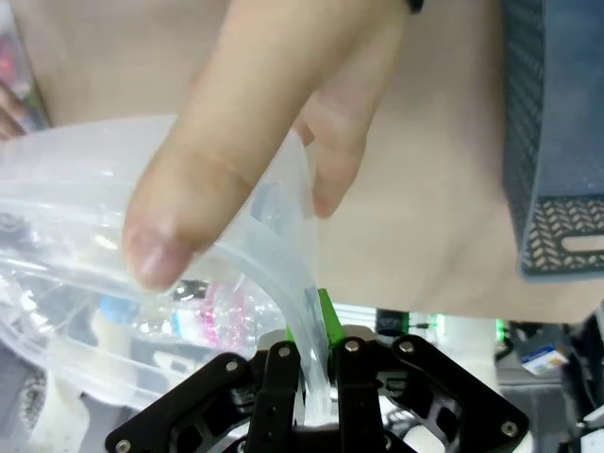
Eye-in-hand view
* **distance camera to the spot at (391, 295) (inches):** 21
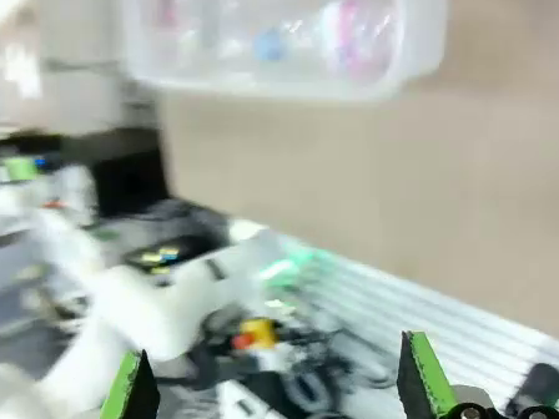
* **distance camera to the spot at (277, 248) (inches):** 39
